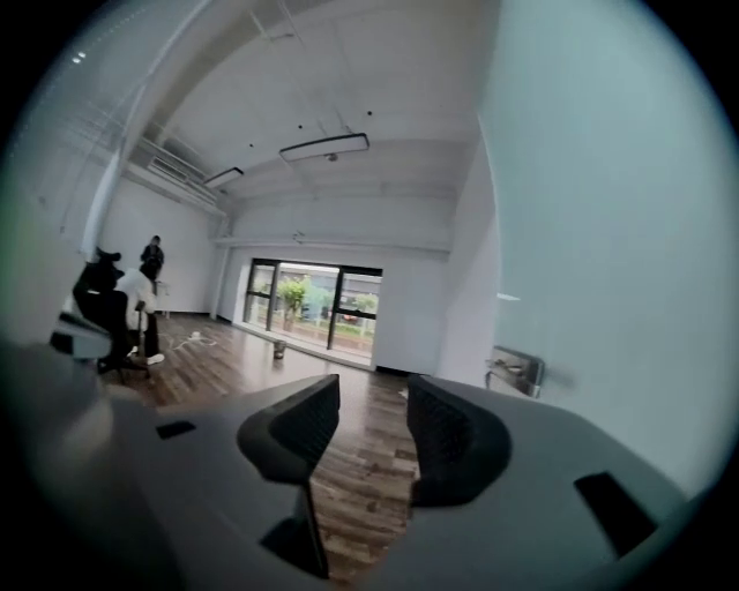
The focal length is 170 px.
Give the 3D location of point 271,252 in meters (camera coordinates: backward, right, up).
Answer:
(-3.735, -2.321, 0.928)

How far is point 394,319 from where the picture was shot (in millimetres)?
2842

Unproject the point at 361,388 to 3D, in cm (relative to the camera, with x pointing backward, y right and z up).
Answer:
(-213.3, -11.4, -128.5)

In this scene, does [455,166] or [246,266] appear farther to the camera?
[246,266]

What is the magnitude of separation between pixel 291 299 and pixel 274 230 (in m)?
1.60

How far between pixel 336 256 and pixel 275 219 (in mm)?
1783

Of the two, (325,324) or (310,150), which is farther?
(325,324)

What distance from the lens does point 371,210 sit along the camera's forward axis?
9.672 feet

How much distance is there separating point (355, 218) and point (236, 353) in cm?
302.2

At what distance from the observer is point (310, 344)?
3418mm

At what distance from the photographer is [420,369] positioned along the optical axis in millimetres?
2657

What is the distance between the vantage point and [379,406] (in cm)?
173.0

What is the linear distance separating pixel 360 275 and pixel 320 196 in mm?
1831

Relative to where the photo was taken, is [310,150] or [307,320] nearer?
[310,150]

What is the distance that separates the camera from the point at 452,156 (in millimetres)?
1905

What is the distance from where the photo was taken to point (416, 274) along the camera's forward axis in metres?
2.79

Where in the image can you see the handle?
(515,371)

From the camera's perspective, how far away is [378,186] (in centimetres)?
287.5
